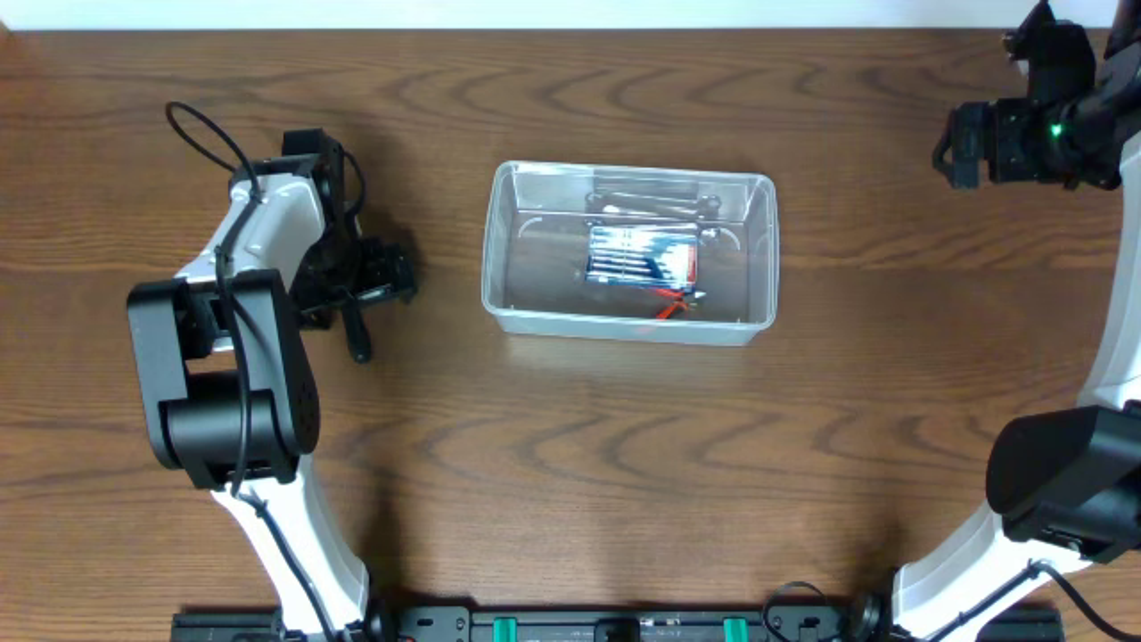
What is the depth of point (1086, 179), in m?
0.643
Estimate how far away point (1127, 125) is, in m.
0.495
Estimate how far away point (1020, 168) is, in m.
0.640
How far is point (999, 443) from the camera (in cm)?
53.2
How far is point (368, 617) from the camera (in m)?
0.692
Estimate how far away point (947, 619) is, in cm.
62.7
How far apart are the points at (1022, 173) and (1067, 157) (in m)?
0.040
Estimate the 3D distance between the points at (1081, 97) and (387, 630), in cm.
70.1
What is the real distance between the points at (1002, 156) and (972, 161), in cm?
2.4
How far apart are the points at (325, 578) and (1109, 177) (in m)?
0.692
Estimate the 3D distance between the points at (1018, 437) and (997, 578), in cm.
12.1
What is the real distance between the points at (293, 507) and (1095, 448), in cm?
49.5
